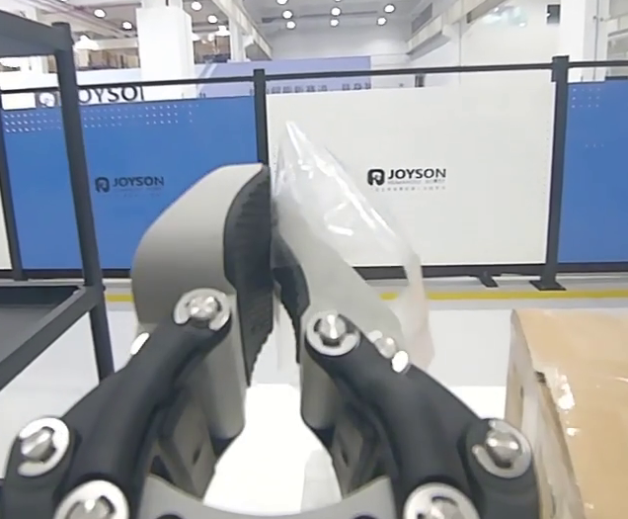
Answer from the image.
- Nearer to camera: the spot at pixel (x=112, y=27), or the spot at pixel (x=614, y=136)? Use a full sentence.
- Weighing the spot at pixel (x=112, y=27) against the spot at pixel (x=614, y=136) for camera distance, the nearer is the spot at pixel (x=614, y=136).
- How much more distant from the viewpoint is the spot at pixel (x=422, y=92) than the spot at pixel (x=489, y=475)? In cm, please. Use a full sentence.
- The spot at pixel (x=422, y=92) is more remote from the camera than the spot at pixel (x=489, y=475) by 223 centimeters.
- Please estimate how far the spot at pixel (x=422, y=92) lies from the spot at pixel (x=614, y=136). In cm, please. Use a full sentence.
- In the real scene, the spot at pixel (x=422, y=92) and the spot at pixel (x=614, y=136) are separated by 96 centimeters, point to point.
